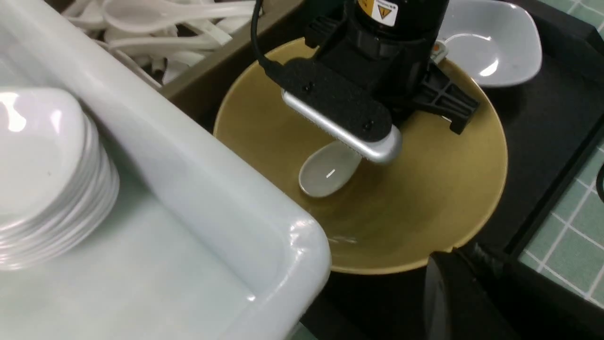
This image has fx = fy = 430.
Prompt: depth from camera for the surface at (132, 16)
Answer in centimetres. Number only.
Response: 44.9

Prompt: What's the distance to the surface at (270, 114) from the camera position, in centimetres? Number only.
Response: 38.3

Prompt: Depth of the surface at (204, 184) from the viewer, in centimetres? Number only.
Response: 26.2

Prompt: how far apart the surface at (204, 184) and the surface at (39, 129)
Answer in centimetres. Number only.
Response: 16.7

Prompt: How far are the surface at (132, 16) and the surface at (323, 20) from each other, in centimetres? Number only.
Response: 22.9

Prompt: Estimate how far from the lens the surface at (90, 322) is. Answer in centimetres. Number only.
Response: 34.1

